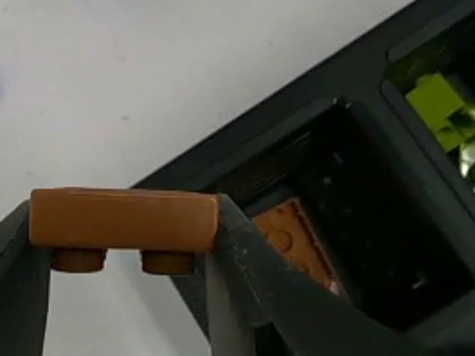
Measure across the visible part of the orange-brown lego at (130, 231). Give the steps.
Actual span ≈ 3.2 cm
Edge pixels: (29, 229), (216, 233)
Apparent span = √((216 − 29)² + (233 − 229)²) = 187 px
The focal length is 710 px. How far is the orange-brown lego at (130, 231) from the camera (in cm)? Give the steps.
Depth = focal length × actual span ÷ apparent span = 710 × 3.2 ÷ 187 = 12.1 cm
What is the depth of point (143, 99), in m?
0.402
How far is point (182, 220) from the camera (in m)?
0.120
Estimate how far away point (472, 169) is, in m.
0.317
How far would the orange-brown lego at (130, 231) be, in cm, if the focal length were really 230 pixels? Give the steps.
Depth = focal length × actual span ÷ apparent span = 230 × 3.2 ÷ 187 = 3.9 cm
